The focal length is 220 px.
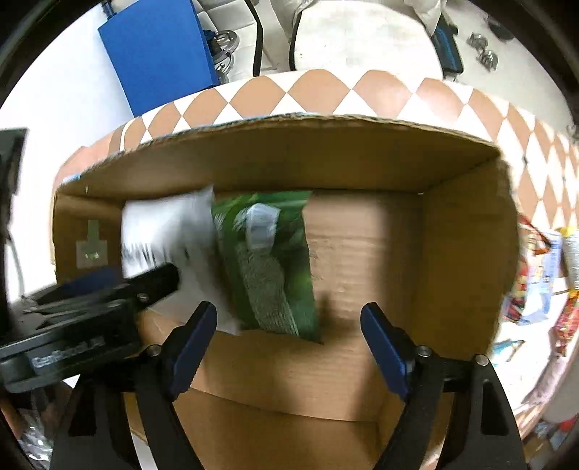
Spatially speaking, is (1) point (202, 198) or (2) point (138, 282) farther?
(1) point (202, 198)

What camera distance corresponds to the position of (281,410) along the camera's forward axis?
7.73 inches

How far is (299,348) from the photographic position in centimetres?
18.7

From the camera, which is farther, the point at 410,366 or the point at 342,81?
the point at 342,81

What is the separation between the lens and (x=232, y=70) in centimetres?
47.8

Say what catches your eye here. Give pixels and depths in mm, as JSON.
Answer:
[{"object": "cardboard box", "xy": [467, 253], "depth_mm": 85}, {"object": "green bag", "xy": [275, 268], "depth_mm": 141}]

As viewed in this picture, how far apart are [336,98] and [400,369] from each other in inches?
7.95

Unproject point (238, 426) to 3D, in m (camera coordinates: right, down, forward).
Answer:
(-0.050, 0.182, 0.166)

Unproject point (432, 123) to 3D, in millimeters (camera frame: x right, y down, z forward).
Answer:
(129, -109, 147)

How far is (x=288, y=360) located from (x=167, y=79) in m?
0.720

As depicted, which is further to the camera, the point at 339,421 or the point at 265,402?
the point at 265,402

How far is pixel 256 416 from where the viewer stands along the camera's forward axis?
0.184 m

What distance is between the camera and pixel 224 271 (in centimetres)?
14.5

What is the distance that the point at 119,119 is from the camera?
468 mm

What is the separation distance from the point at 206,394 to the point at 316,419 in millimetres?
131

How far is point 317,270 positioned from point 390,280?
0.060 meters

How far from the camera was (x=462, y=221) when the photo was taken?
9.3 centimetres

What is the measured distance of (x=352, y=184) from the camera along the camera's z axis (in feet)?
0.488
